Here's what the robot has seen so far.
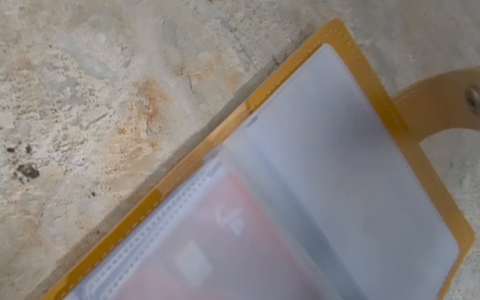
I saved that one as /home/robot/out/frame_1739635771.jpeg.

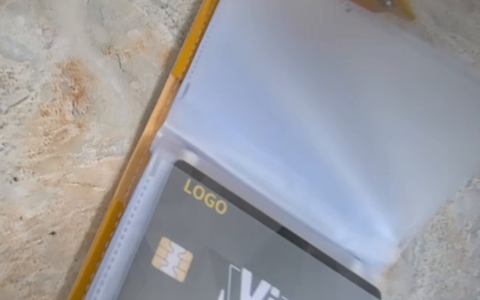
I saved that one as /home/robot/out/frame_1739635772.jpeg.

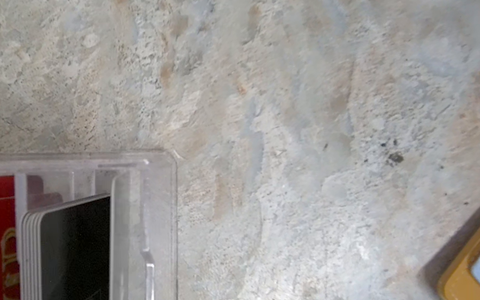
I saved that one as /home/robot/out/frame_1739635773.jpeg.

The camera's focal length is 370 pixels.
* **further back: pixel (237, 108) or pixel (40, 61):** pixel (237, 108)
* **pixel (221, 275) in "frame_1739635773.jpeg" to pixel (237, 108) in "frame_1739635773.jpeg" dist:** 63 mm
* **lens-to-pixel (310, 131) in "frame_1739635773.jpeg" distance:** 166 mm
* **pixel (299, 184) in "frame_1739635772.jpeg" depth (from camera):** 138 mm
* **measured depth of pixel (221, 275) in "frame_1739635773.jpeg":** 152 mm
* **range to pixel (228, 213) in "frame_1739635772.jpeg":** 116 mm
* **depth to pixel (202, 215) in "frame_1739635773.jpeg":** 149 mm
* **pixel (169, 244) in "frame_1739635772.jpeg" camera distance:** 102 mm
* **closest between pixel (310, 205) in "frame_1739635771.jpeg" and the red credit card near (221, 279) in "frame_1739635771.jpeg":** the red credit card near (221, 279) in "frame_1739635771.jpeg"
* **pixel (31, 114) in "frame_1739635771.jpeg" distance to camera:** 93 mm
